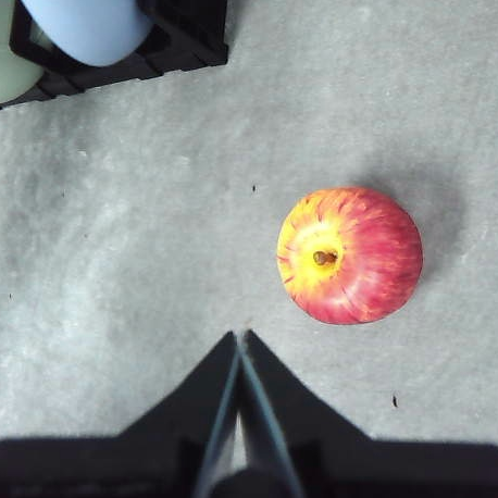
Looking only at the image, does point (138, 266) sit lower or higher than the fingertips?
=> higher
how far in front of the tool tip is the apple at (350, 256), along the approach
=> about 0.102 m
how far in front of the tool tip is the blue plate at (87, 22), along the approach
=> about 0.202 m
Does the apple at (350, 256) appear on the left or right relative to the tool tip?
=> right
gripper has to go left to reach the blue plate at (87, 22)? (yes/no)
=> yes
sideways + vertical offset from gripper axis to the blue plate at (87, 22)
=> left by 0.090 m and up by 0.092 m
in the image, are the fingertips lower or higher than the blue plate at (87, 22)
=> lower
